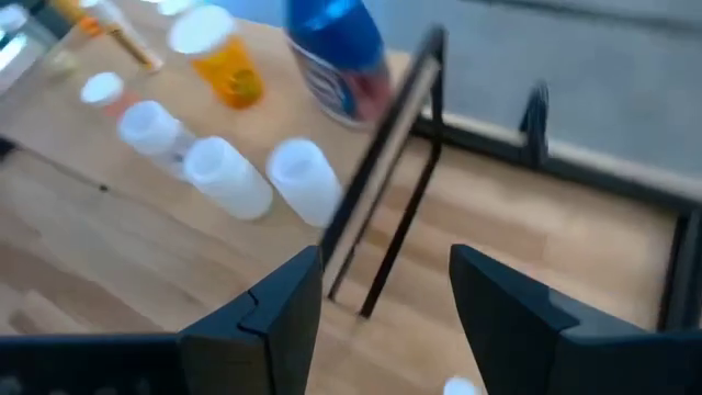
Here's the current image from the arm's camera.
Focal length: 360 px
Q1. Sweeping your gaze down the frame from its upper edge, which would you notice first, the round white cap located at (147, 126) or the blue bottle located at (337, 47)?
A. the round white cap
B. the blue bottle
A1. B.

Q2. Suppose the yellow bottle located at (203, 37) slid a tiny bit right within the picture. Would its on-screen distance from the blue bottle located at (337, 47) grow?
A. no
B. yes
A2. A.

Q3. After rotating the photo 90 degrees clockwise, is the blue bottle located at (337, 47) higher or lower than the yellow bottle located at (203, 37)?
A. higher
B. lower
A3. B.

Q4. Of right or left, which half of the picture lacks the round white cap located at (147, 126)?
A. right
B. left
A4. A.

